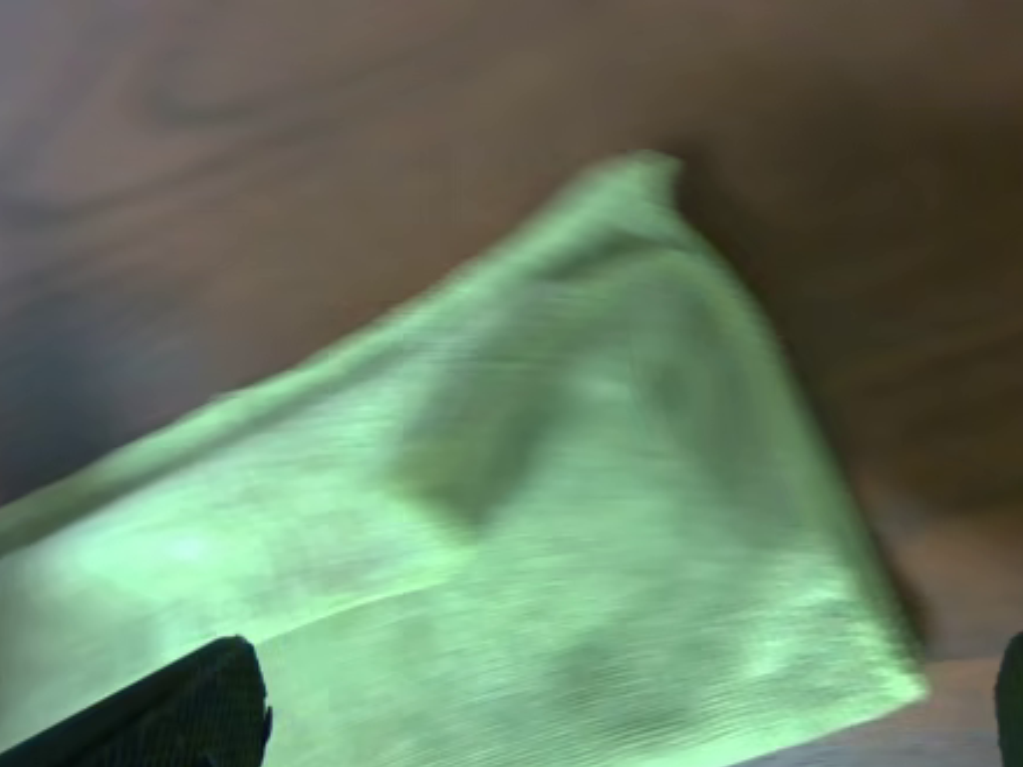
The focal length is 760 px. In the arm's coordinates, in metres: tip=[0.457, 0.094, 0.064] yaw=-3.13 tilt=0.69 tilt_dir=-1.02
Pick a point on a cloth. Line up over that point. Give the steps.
Cloth: pixel (511, 523)
Spot straight below the gripper: (750, 629)
Offset right in the image ≈ -0.057 m
Offset up in the image ≈ 0.023 m
Image right, in the arm's axes = (cos(yaw), sin(yaw)) = (cos(-3.13), sin(-3.13)) = (-1.000, -0.012)
Image up, in the arm's axes = (-sin(yaw), cos(yaw)) = (0.012, -1.000)
Move = offset right × image right + offset up × image up = -0.057 × (-1.000, -0.012) + 0.023 × (0.012, -1.000) = (0.057, -0.022) m
Goal = tip + move = (0.457, 0.094) + (0.057, -0.022) = (0.514, 0.072) m
Distance to move = √(0.057² + (-0.022)²) = 0.061 m
Lined up already (within 0.02 m)? 0.061 ≥ 0.02, so no
